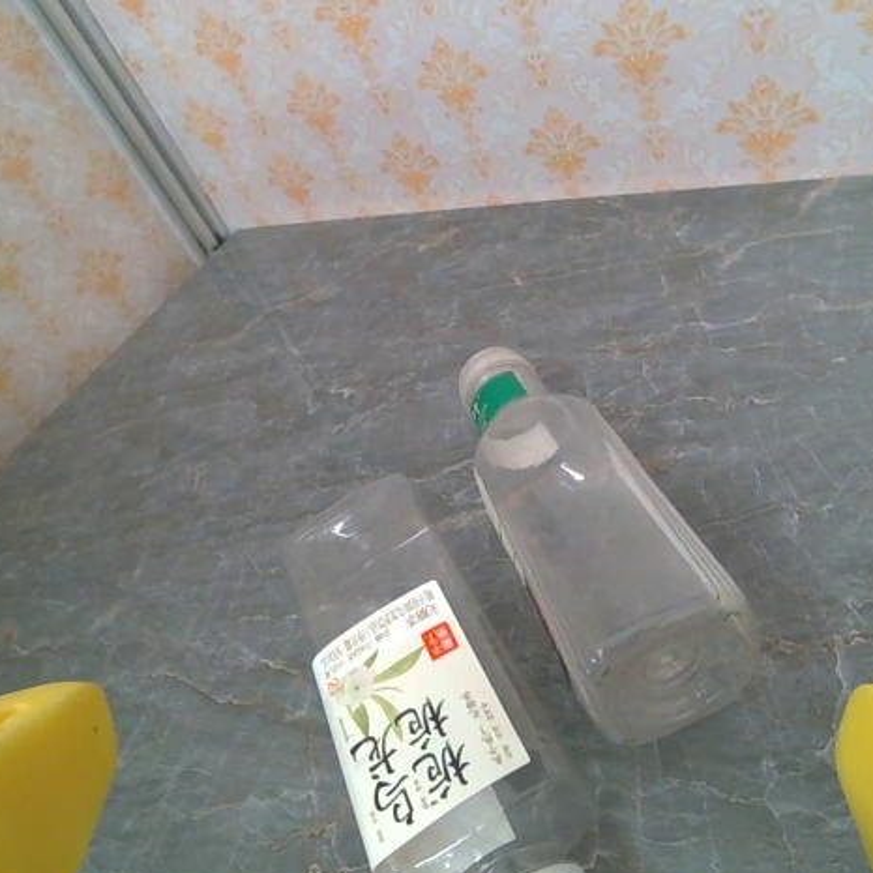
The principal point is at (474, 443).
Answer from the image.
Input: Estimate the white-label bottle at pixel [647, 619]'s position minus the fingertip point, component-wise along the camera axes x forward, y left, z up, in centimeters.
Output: (12.4, -5.1, -1.7)
